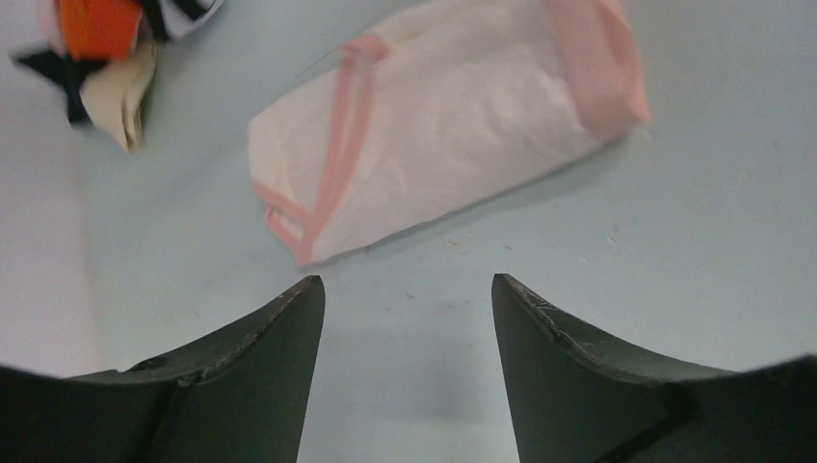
Q: Looking at this photo, what's the depth of the cloth seen at (484,89)?
A: 188 mm
Q: So is the cloth seen at (484,89) left of the fingers, or right of them?
A: right
